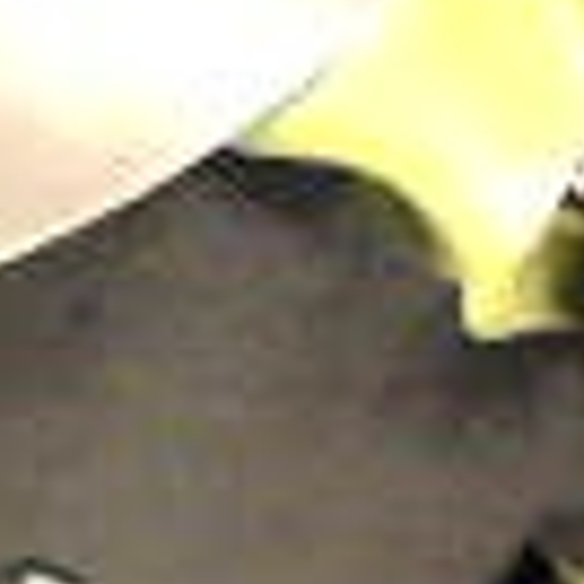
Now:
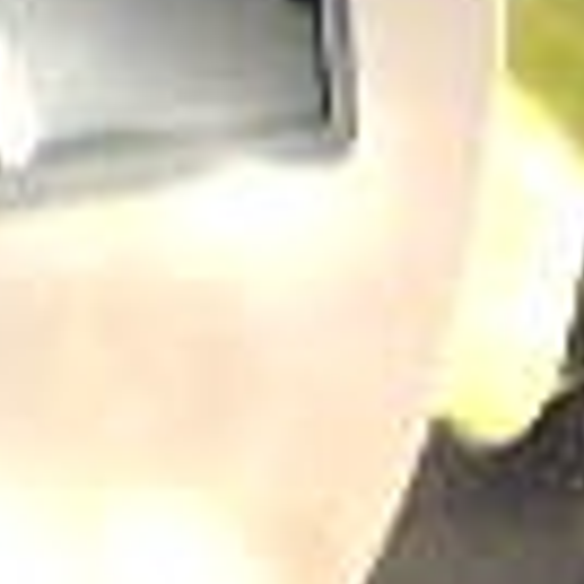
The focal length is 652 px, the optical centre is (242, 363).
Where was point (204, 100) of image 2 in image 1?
out of view
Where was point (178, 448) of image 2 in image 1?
out of view
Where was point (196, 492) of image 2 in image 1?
out of view
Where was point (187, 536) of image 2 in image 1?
out of view
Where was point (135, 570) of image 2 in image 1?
out of view
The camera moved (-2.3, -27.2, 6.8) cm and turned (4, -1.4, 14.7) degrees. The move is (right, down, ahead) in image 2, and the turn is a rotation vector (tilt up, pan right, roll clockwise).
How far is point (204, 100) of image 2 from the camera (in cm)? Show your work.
Same point in image 1: out of view, so can't triangulate
Depth by eye ≈ 17.9 cm
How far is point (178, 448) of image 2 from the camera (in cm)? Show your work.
Same point in image 1: out of view, so can't triangulate
Depth by eye ≈ 20.5 cm
